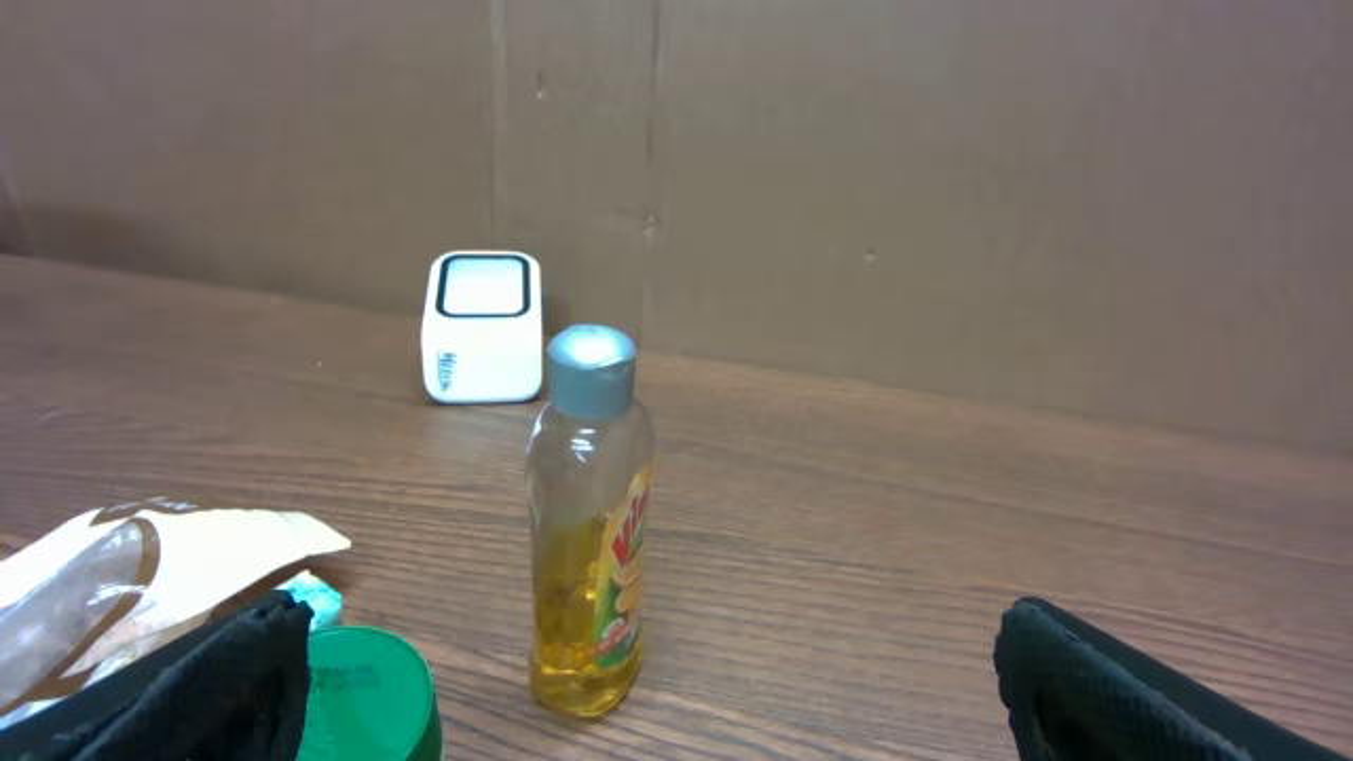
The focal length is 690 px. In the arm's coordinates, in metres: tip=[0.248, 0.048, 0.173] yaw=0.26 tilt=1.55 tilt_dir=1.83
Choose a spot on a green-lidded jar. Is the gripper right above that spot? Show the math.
Green-lidded jar: pixel (373, 719)
Going straight down, the gripper lands: below the picture
Error right in the picture: about -0.077 m
Error up in the picture: about 0.059 m
Picture right, in the arm's axes = (cos(yaw), sin(yaw)) = (cos(0.26), sin(0.26)) = (0.966, 0.257)
Picture up, in the arm's axes = (-sin(yaw), cos(yaw)) = (-0.257, 0.966)
Move = error right * picture right + error up * picture up = -0.077 * (0.966, 0.257) + 0.059 * (-0.257, 0.966) = (-0.090, 0.037) m
Goal = tip + move = (0.248, 0.048) + (-0.090, 0.037) = (0.158, 0.085) m
Length of the move = sqrt((-0.090)^2 + 0.037^2) = 0.097 m
Lined up (within 0.02 m)? 0.097 >= 0.02, so no
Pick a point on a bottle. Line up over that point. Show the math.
Bottle: pixel (588, 453)
Going straight down, the gripper lands: below the picture
Error right in the picture: about -0.026 m
Error up in the picture: about 0.135 m
Picture right, in the arm's axes = (cos(yaw), sin(yaw)) = (cos(0.26), sin(0.26)) = (0.966, 0.257)
Picture up, in the arm's axes = (-sin(yaw), cos(yaw)) = (-0.257, 0.966)
Move = error right * picture right + error up * picture up = -0.026 * (0.966, 0.257) + 0.135 * (-0.257, 0.966) = (-0.060, 0.124) m
Goal = tip + move = (0.248, 0.048) + (-0.060, 0.124) = (0.188, 0.172) m
Length of the move = sqrt((-0.060)^2 + 0.124^2) = 0.138 m
Lined up already (within 0.02 m)? 0.138 >= 0.02, so no
